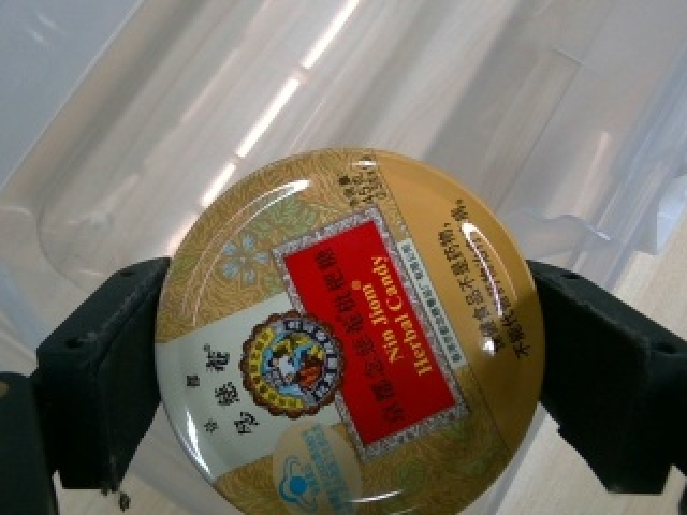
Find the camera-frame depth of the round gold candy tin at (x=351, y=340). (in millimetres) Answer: 78 millimetres
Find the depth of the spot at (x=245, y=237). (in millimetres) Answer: 78 millimetres
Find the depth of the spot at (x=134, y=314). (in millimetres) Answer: 73 millimetres
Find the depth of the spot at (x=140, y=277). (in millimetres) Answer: 83 millimetres
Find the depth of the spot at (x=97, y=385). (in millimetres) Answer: 62 millimetres
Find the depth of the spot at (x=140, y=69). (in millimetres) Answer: 208 millimetres
